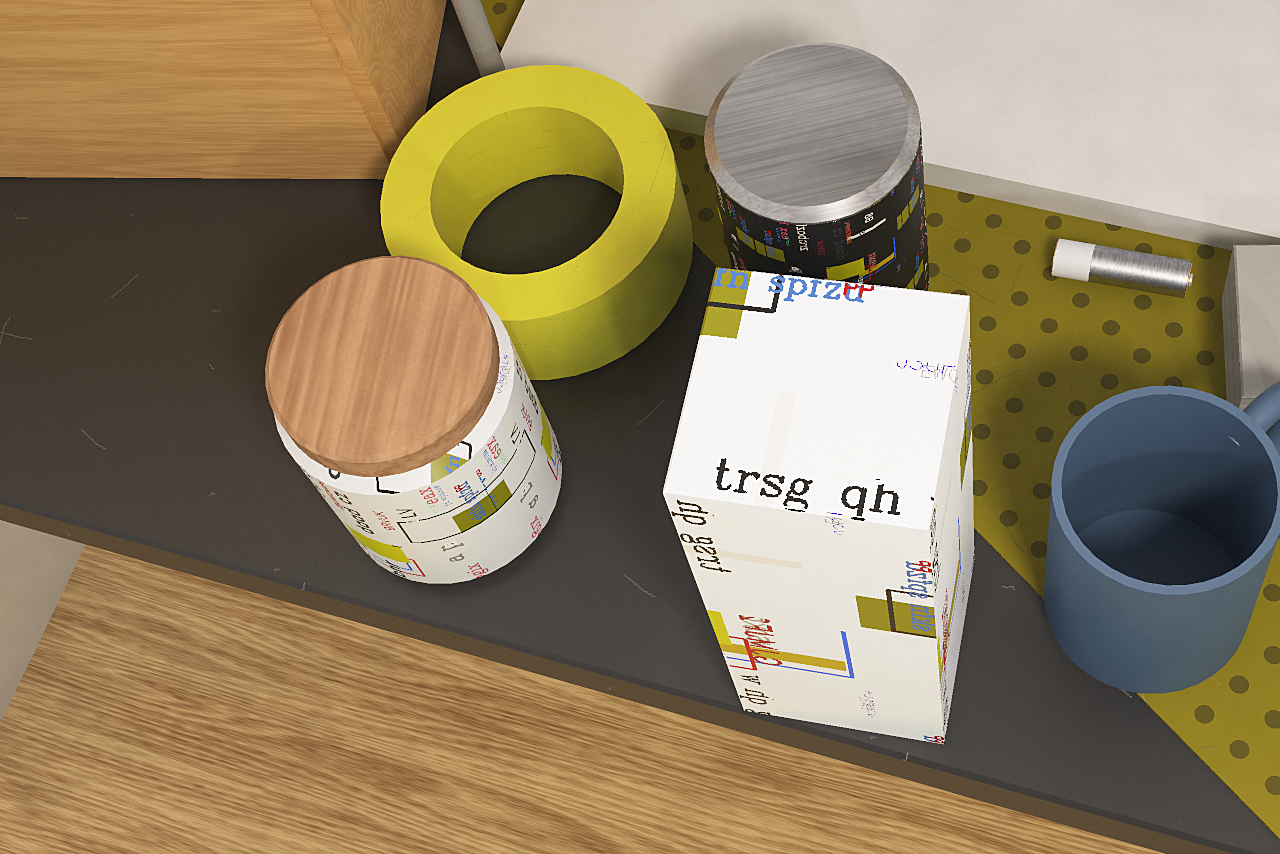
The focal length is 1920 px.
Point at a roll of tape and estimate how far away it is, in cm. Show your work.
Position in the image: (531, 143)
Edges: (436, 105), (668, 313)
Size in the image = sqrt((668 - 436)^2 + (313 - 105)^2) = 312 px
Physical size ≈ 12.4 cm
Distance from the camera = focal length * physical size / size in the image = 1920 * 12.4 / 312 = 76.3 cm
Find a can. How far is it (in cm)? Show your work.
Position in the image: (821, 168)
Edges: (710, 175), (922, 163)
Size in the image = sqrt((922 - 710)^2 + (175 - 163)^2) = 212 px
Physical size ≈ 7.2 cm
Distance from the camera = focal length * physical size / size in the image = 1920 * 7.2 / 212 = 65.2 cm
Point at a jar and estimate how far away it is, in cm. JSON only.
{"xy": [414, 418], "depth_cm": 63.0}
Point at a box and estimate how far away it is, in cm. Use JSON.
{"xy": [831, 496], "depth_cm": 50.2}
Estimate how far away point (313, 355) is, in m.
0.65
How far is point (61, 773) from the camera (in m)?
1.59
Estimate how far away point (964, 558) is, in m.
0.64
